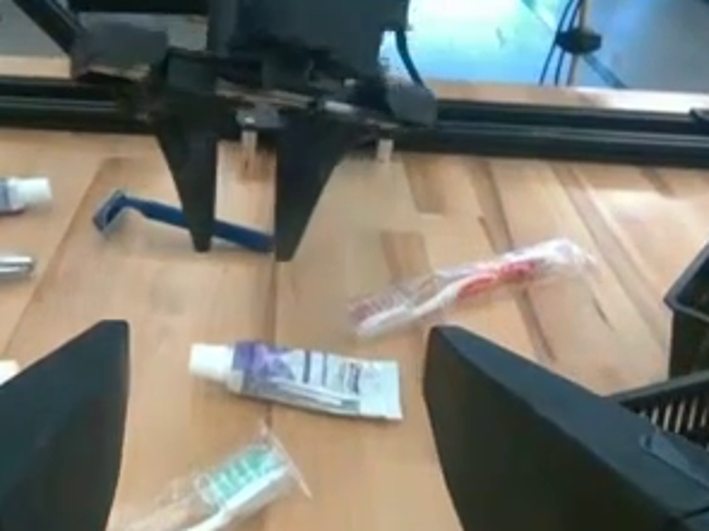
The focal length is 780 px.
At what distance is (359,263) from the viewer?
1.605ft

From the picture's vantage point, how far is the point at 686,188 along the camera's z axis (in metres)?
0.629

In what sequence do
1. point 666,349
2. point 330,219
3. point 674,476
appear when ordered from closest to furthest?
1. point 674,476
2. point 666,349
3. point 330,219

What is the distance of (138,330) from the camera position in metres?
0.406

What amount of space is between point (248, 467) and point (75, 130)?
39.3 centimetres

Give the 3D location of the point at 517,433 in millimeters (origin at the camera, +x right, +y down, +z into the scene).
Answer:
(16, 17, 85)

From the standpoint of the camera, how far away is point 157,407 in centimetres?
36.2

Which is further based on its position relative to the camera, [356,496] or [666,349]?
[666,349]

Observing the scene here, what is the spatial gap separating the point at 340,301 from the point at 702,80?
3.500 meters

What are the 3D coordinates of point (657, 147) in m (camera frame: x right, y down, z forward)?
(0.234, -0.094, 0.660)

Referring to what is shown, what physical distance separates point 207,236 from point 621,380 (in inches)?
8.69

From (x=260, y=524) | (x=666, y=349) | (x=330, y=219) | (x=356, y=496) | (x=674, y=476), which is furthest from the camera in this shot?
(x=330, y=219)

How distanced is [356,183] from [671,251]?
210 millimetres

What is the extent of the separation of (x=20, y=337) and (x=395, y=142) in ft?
1.129

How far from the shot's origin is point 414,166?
2.024ft

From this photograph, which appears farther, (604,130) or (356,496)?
(604,130)

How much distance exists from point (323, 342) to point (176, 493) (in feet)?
0.410

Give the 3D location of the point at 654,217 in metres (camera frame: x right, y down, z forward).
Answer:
(0.204, -0.035, 0.585)

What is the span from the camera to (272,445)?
1.095ft

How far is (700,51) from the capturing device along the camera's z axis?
3.910 metres

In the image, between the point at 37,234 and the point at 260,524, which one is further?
the point at 37,234

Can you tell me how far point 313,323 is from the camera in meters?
0.433

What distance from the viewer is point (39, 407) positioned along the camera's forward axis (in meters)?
0.074
